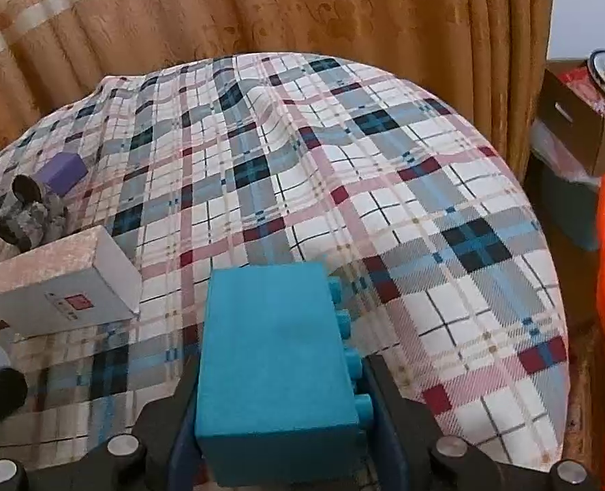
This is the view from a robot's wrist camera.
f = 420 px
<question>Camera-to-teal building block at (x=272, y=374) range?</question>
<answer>10.1 centimeters</answer>
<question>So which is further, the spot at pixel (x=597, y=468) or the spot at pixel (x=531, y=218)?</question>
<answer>The spot at pixel (x=597, y=468)</answer>
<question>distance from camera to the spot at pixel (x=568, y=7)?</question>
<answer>72.7 centimeters</answer>
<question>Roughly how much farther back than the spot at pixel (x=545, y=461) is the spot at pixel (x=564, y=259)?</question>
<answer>68.4 centimeters</answer>
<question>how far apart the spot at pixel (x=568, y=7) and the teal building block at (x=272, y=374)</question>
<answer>108.0 centimeters</answer>
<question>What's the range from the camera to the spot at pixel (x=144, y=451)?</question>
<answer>7.2 centimeters</answer>
